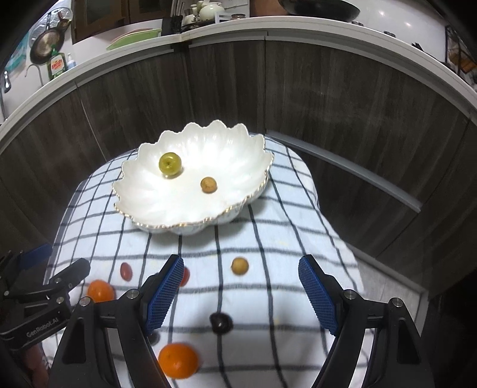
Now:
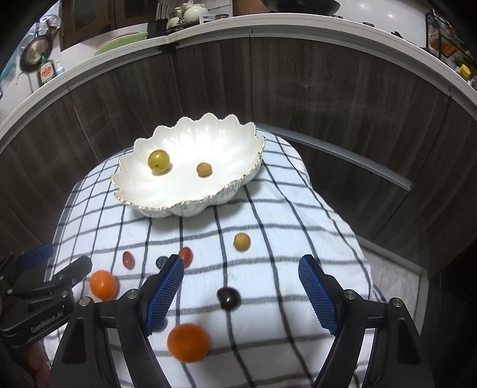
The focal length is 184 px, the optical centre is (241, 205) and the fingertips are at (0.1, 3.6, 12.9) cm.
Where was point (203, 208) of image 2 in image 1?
[202, 228]
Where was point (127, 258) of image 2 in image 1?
[125, 269]
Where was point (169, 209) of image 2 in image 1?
[166, 228]
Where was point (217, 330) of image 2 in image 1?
[207, 351]
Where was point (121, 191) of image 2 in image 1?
[121, 200]
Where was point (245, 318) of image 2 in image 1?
[235, 342]
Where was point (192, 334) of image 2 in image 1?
[182, 352]
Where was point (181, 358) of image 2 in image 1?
[170, 374]
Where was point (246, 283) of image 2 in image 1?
[239, 309]
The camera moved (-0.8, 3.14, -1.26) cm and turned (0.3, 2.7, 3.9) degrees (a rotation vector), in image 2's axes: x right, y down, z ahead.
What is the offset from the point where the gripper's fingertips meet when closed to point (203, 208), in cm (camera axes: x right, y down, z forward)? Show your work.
Match in image 1: (202, 228)
Lens distortion: small
Corrected for the turn = (202, 228) rotated by (-0.3, -2.7, -3.9) degrees = (195, 232)
Shift in y = 232 - 208 = 24 px
Pixels from centre = 232 - 205 = 27 px
Depth = (focal length × move down - pixels from centre × move ahead) / shift = (184 × 3.14 - 27 × (-1.26)) / 24 = (577.76 - (-34.02)) / 24 = 611.78 / 24 = 25.5 cm
Right of the camera = (x - centre x) × depth / focal length = (203 - 241) × 25.5 / 184 = -5.3 cm
Down from the camera = (y - centre y) × depth / focal length = (208 - 205) × 25.5 / 184 = 0.4 cm
Offset = (right, down, depth) - fingertips = (-5.3, 0.4, 25.5) - (0.1, 3.6, 12.9) = (-5.4, -3.2, 12.6) cm
Between the fingers? no
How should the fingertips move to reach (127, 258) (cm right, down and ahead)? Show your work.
Match in image 1: (125, 269)
Lens distortion: too large to triangulate
Depth by eye ≈ 22.4 cm
Right of the camera ≈ -16.6 cm
Down from the camera ≈ 7.7 cm
Offset = (right, down, depth) - fingertips = (-16.6, 7.7, 22.4) - (0.1, 3.6, 12.9) = (-16.7, 4.1, 9.5) cm
Between the fingers? no
